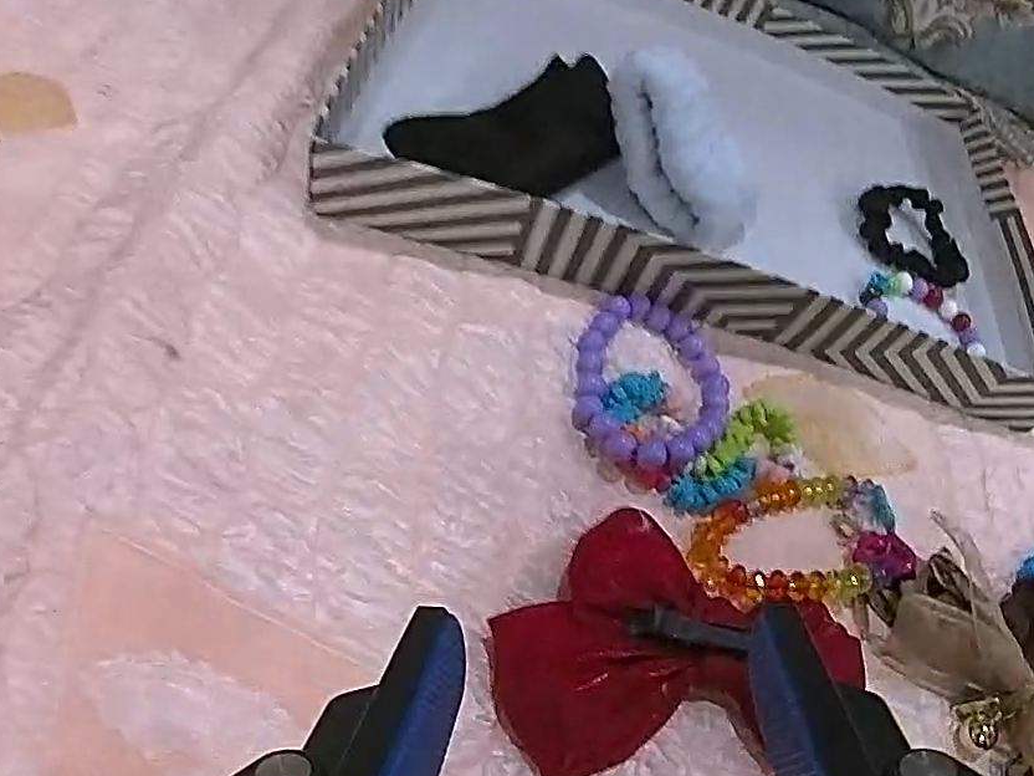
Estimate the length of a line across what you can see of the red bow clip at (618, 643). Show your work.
True size ~ 6.0 cm
Opposite edges: (594, 527), (641, 747)
Apparent size = sqrt((641 - 594)**2 + (747 - 527)**2) = 225 px
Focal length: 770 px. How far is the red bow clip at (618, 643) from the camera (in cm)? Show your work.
Distance from the camera = focal length * true size / apparent size = 770 * 6.0 / 225 = 20.5 cm
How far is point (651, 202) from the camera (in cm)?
29.5
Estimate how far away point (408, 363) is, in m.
0.23
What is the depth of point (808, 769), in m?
0.08
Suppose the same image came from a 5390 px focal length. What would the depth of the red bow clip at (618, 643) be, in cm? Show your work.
Distance from the camera = focal length * true size / apparent size = 5390 * 6.0 / 225 = 143.7 cm
